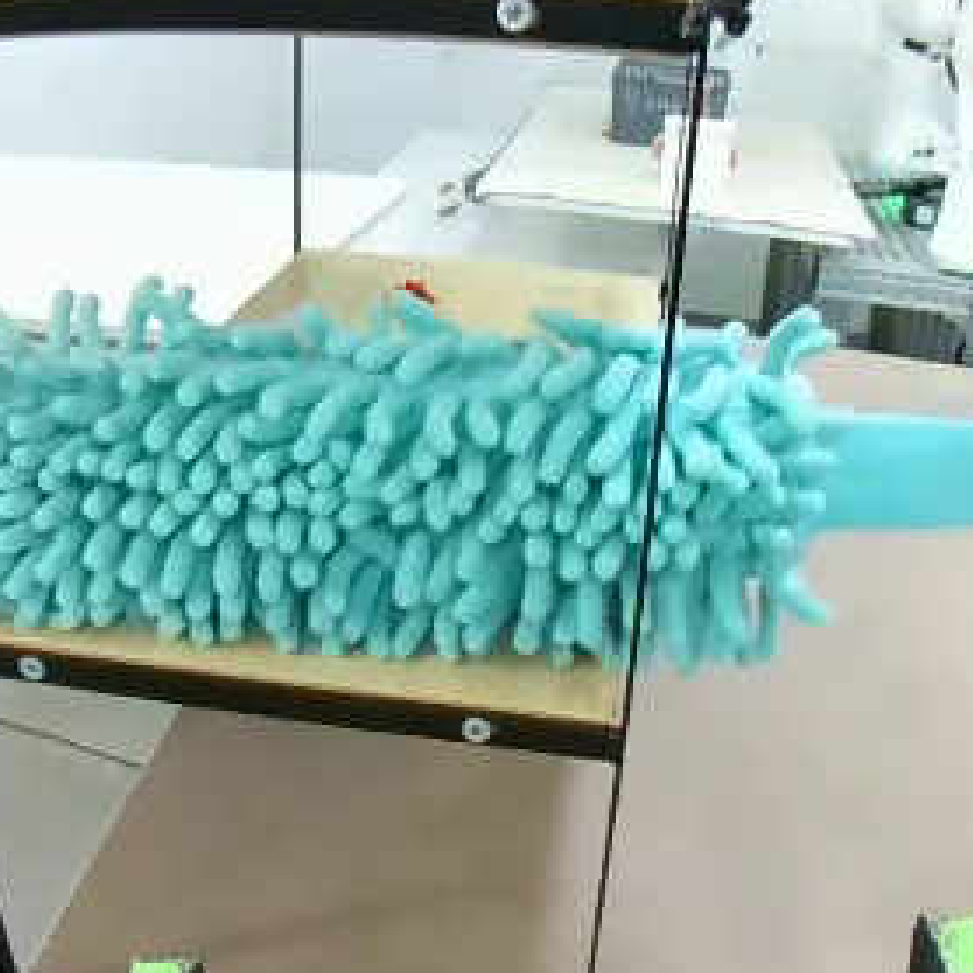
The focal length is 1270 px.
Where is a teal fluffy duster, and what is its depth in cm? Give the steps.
Pixel: (411, 484)
Edges: (351, 648), (366, 329)
Size in pixels = √((366 - 351)² + (648 - 329)²) = 319 px
Real size ≈ 8.4 cm
Distance = focal length × real size / size in pixels = 1270 × 8.4 / 319 = 33.4 cm
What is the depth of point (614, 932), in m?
0.474
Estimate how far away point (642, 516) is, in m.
0.309
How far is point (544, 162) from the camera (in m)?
2.018
